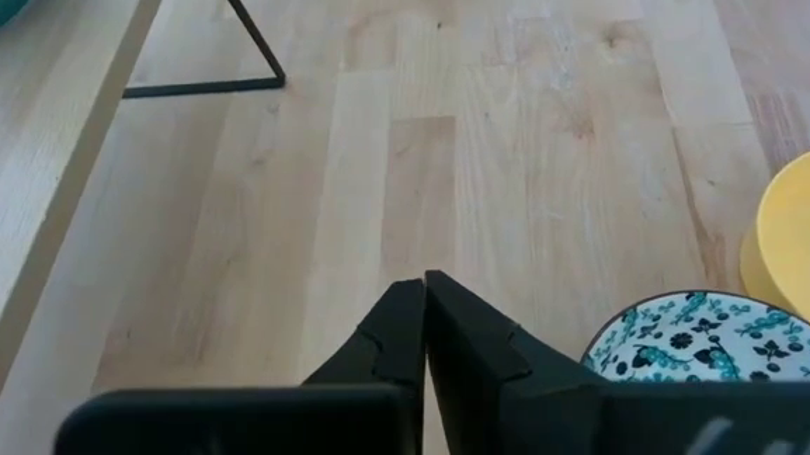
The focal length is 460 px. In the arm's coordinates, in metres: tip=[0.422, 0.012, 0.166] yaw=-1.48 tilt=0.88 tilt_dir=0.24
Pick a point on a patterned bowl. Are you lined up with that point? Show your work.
Patterned bowl: pixel (694, 336)
Going straight down, the gripper lands at: (448, 389)
Gap right in the picture ≈ 0.123 m
Gap up in the picture ≈ 0.017 m
Picture right, in the arm's axes = (cos(yaw), sin(yaw)) = (cos(-1.48), sin(-1.48)) = (0.091, -0.996)
Picture up, in the arm's axes = (-sin(yaw), cos(yaw)) = (0.996, 0.091)
Move = gap right × picture right + gap up × picture up = 0.123 × (0.091, -0.996) + 0.017 × (0.996, 0.091) = (0.028, -0.121) m
New position = tip + move = (0.422, 0.012) + (0.028, -0.121) = (0.450, -0.109) m
Distance to move = √(0.028² + (-0.121)²) = 0.124 m
Lined up (within 0.02 m)? 0.124 ≥ 0.02, so no
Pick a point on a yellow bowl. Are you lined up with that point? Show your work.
Yellow bowl: pixel (781, 245)
Going straight down, the gripper lands at: (448, 389)
Gap right in the picture ≈ 0.179 m
Gap up in the picture ≈ 0.062 m
Picture right, in the arm's axes = (cos(yaw), sin(yaw)) = (cos(-1.48), sin(-1.48)) = (0.091, -0.996)
Picture up, in the arm's axes = (-sin(yaw), cos(yaw)) = (0.996, 0.091)
Move = gap right × picture right + gap up × picture up = 0.179 × (0.091, -0.996) + 0.062 × (0.996, 0.091) = (0.078, -0.173) m
New position = tip + move = (0.422, 0.012) + (0.078, -0.173) = (0.500, -0.161) m
Distance to move = √(0.078² + (-0.173)²) = 0.190 m
Lined up (within 0.02 m)? 0.190 ≥ 0.02, so no
